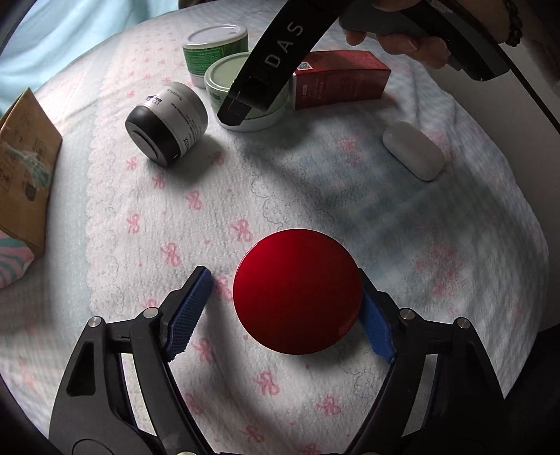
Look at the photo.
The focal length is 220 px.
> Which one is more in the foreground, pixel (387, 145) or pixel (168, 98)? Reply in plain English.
Should be pixel (168, 98).
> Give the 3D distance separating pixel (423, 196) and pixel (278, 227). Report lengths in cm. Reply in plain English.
Best guess: 10.9 centimeters.
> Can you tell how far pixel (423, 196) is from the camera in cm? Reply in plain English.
Depth: 13.4 centimeters.
